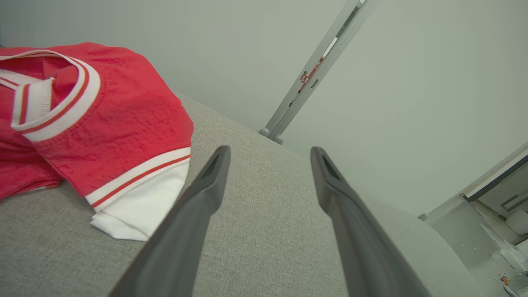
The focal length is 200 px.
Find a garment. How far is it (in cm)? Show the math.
Pixel: (101, 119)
Edges: (49, 164), (158, 74)
Span in pixels = √((158 − 49)² + (164 − 74)²) = 141 px
Real span ≈ 13.1 cm
Distance = focal length × real span / span in pixels = 200 × 13.1 / 141 = 18.6 cm
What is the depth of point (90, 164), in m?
0.18
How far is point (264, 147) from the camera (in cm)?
42.1
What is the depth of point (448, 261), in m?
0.47
